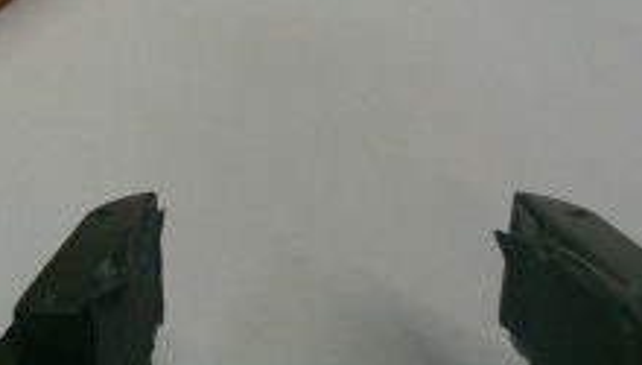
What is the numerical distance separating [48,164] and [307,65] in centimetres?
6.7

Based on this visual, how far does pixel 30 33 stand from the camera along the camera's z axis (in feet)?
0.528

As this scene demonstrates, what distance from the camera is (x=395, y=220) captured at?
13.8 centimetres

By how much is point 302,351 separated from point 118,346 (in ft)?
0.179

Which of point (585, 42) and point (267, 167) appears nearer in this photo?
point (267, 167)

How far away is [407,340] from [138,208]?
61 mm

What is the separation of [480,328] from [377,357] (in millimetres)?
21

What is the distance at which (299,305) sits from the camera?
12.6cm

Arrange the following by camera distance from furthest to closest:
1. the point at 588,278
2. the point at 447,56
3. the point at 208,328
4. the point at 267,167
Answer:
the point at 447,56
the point at 267,167
the point at 208,328
the point at 588,278

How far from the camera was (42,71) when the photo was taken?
0.508 feet

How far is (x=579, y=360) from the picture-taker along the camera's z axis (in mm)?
79

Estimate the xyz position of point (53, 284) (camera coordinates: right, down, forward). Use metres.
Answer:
(-0.030, 0.011, 0.069)

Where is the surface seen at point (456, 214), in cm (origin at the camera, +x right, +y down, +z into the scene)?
(2.9, 0.7, 14.0)

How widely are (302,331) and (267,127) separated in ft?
0.165

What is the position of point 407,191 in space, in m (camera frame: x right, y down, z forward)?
(0.019, 0.002, 0.142)

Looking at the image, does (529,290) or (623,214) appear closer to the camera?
(529,290)

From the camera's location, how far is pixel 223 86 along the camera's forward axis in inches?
6.11

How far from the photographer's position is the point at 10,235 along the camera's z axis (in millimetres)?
131

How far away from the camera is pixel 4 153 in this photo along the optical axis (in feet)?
0.464

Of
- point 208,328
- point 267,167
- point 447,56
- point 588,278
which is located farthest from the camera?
point 447,56

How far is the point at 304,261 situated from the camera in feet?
0.432

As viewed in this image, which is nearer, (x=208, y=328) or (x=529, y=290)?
(x=529, y=290)
